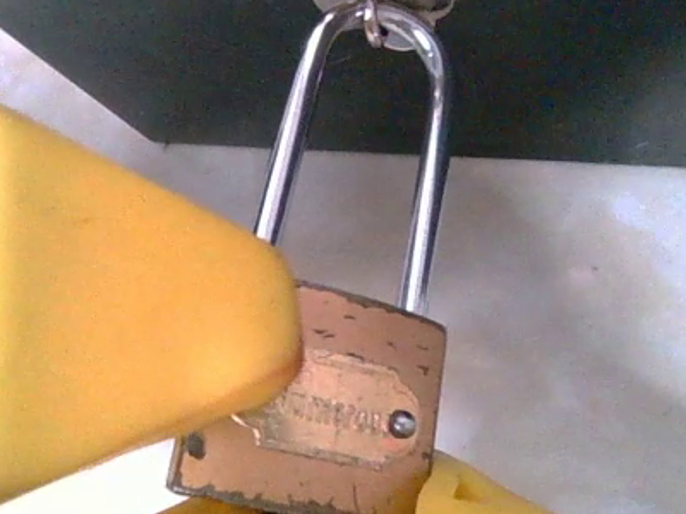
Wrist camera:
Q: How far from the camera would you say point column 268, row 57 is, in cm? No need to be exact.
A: 14
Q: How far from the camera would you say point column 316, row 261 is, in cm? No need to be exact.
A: 16
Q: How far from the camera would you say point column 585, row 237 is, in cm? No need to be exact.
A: 13
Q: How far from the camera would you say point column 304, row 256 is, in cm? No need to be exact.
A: 16
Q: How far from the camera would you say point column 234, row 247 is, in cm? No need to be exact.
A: 6
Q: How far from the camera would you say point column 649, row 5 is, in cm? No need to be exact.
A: 10
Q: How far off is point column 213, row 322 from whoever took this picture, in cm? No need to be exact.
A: 6
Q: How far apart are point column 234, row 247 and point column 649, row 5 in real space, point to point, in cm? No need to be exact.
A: 7
